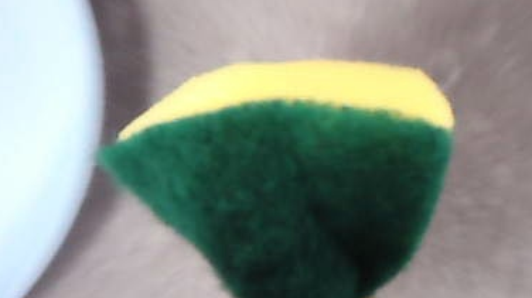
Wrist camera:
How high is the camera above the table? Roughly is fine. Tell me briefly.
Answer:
The camera is at 22cm.
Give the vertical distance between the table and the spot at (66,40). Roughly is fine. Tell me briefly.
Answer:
It's 2cm up.
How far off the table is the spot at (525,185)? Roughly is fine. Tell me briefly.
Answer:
It's 0cm up.
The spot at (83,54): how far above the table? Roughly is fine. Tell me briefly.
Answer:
It's 2cm up.
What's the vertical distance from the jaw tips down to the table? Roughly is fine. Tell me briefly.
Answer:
The tips are 9cm up.
